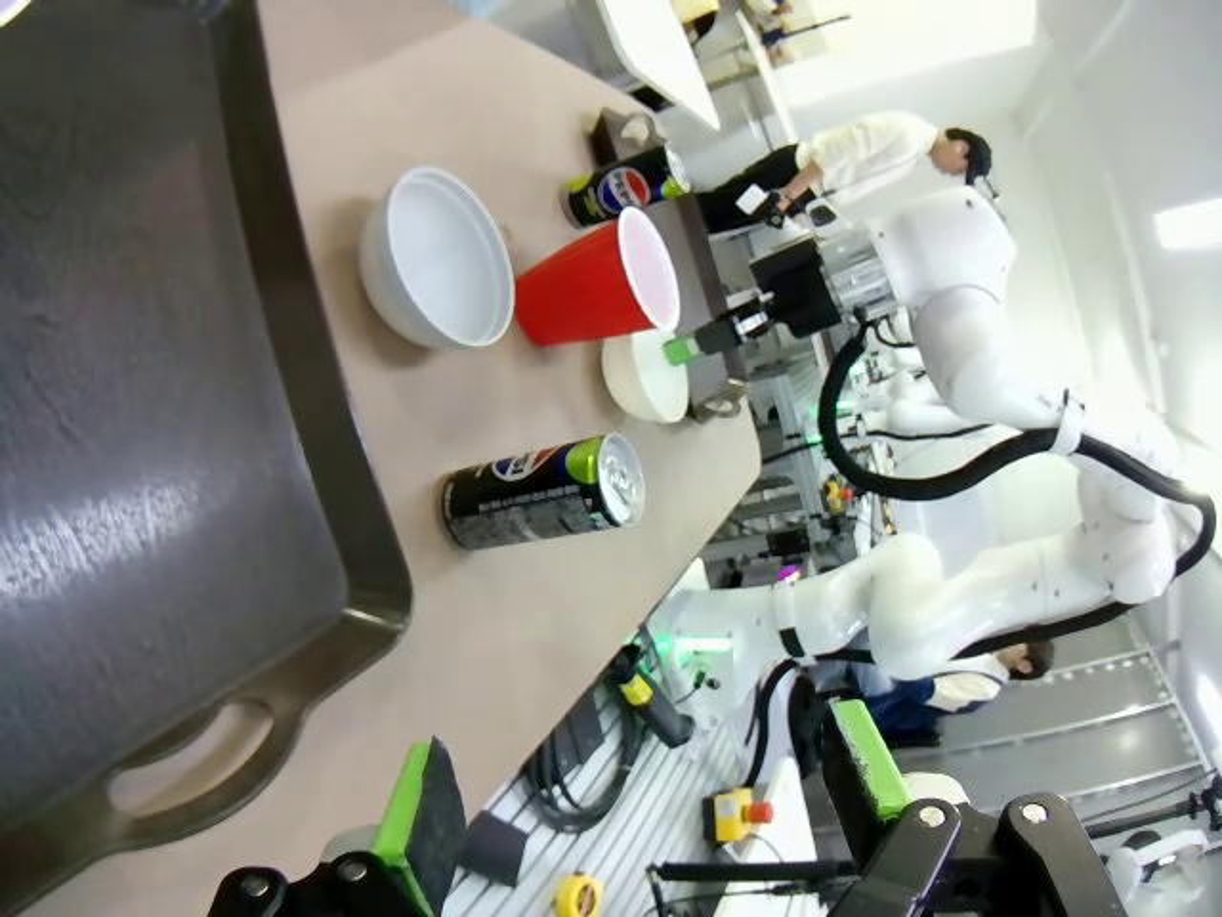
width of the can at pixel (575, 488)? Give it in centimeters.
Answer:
5.1
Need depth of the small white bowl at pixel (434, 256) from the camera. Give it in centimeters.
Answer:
44.1
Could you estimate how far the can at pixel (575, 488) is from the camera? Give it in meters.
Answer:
0.376
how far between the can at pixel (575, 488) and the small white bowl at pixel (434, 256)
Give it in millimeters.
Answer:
192
